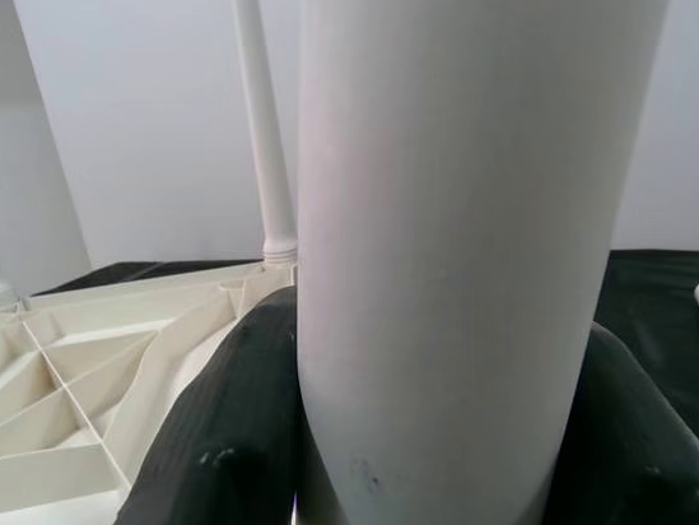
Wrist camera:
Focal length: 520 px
How far is the surface at (47, 343) from where the picture was taken in inches? 21.6 in
In the actual world, the surface at (68, 162) is how far from the surface at (106, 410) in inches? 24.0 in
Find the distance between the surface at (308, 456) and the surface at (47, 343). I need it in inches. 22.8 in
is the surface at (106, 410) more distant from the lens than the surface at (210, 204)
(Y/N) N
The surface at (599, 379) or the surface at (262, 100), farther from camera? the surface at (262, 100)
what's the gap in depth from the surface at (308, 456) to the surface at (68, 162)
I need it in inches. 31.5 in
Using depth, how far is the surface at (210, 204) from the surface at (262, 100) in inches? 12.6 in
